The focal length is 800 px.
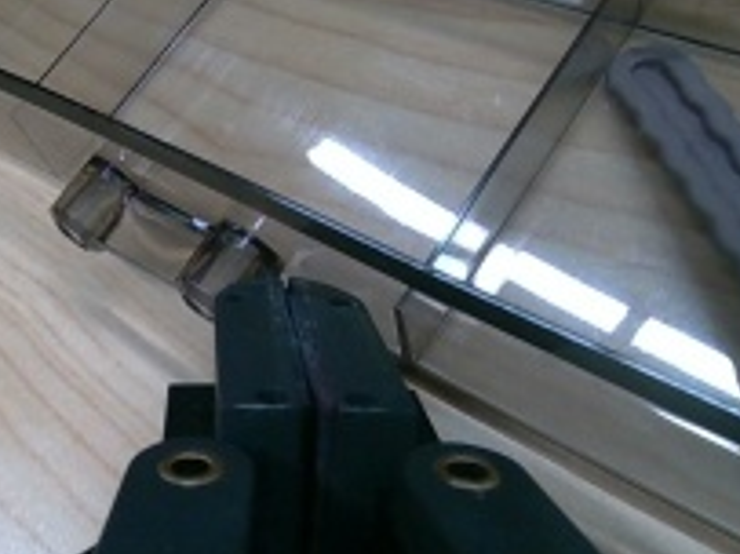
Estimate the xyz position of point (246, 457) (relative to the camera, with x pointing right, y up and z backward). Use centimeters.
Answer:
(-1.1, -1.6, -6.8)

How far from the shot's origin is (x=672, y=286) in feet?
0.375

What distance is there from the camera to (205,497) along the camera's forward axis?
0.205 ft

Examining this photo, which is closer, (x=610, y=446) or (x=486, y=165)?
(x=610, y=446)

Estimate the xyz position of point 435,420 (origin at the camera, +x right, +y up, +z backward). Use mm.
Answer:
(7, -17, -95)

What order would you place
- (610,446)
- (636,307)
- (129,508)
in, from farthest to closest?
(636,307) > (610,446) > (129,508)

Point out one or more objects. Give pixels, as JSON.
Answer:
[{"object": "clear latch", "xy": [165, 242]}]

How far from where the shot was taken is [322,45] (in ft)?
0.473

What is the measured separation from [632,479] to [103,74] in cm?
11.5

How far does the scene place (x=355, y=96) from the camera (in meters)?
0.137

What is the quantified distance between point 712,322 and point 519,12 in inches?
2.45

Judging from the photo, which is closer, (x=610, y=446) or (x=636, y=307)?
(x=610, y=446)

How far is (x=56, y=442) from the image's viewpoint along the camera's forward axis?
4.39 inches

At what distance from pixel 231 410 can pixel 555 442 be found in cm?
4.0

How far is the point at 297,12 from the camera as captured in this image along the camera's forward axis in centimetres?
14.9

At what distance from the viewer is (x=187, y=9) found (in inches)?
6.05

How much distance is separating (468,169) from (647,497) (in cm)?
5.7

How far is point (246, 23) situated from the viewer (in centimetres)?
15.0
